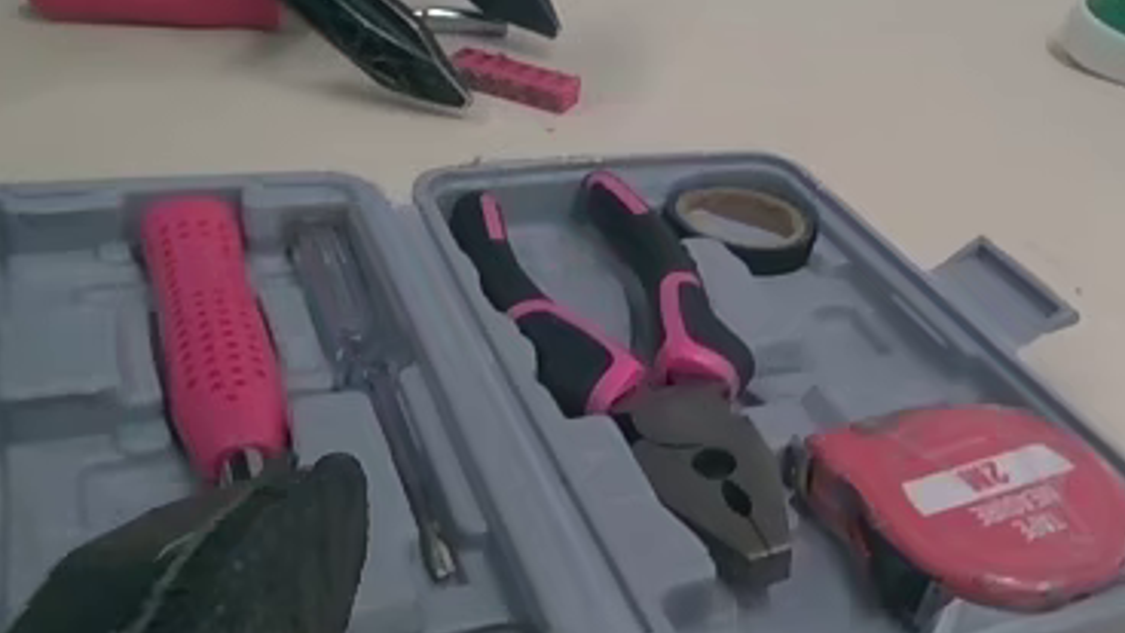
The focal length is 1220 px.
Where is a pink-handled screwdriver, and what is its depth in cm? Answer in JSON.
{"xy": [218, 353], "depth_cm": 24.8}
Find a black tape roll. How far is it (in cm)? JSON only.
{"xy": [759, 224], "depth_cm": 36.2}
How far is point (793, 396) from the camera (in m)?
0.28
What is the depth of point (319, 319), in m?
0.28
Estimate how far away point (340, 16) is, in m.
0.40
